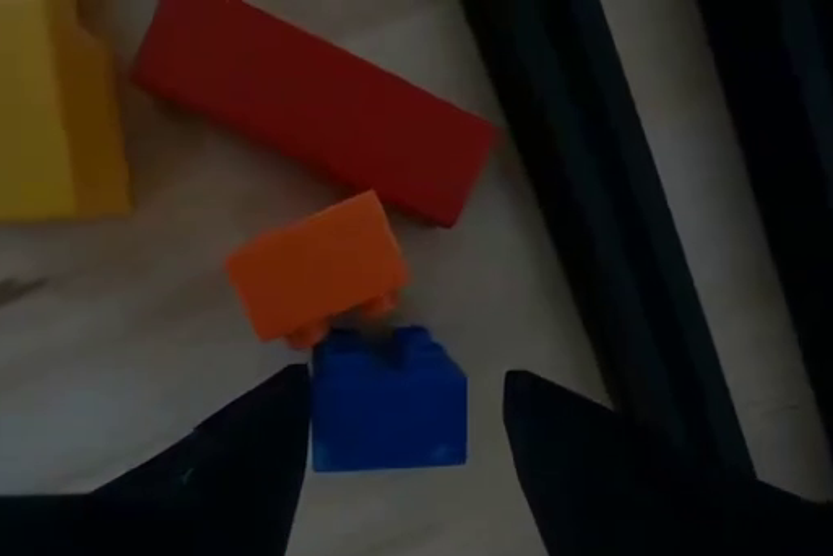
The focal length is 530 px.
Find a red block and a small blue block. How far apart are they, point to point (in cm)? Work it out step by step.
Red block: pixel (226, 62), depth ≈ 10.8 cm
Small blue block: pixel (388, 390), depth ≈ 10.5 cm
Gap in the image plane ≈ 7.5 cm
Depth gap = 10.8 − 10.5 = 0.3 cm
Straight-line distance = √(gap in the image plane² + depth gap²) = √(7.5² + 0.3²) = 7.5 cm
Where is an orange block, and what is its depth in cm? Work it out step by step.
Position in the image: (320, 269)
Edges: (245, 308), (396, 244)
Size in pixels = √((396 − 245)² + (308 − 244)²) = 164 px
Physical size ≈ 3.1 cm
Depth = focal length × physical size ÷ size in pixels = 530 × 3.1 ÷ 164 = 10.0 cm
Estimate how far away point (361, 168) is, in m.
0.11
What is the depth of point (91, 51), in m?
0.10
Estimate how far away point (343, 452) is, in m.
0.11
